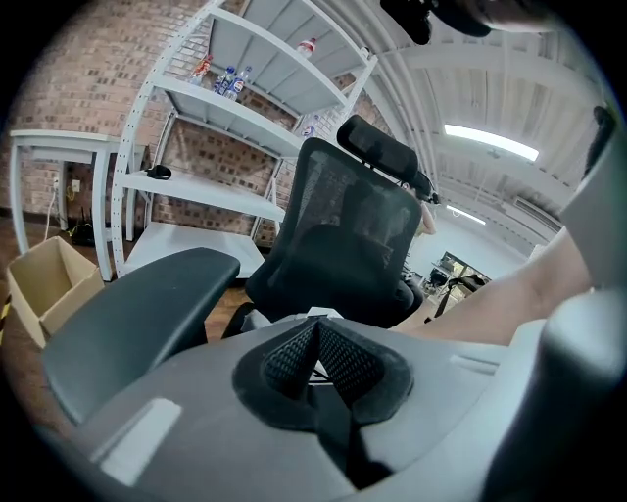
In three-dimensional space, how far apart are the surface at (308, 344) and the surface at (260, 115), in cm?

82.0 cm or so.

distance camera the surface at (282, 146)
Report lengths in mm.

Its depth is about 822 mm.

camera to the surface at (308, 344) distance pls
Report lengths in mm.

I'd estimate 90 mm.

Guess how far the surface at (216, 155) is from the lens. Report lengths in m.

The camera is 0.931 m from the surface at (216, 155).

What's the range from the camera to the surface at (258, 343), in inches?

Its depth is about 2.8 in.

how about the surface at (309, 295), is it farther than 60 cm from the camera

No.

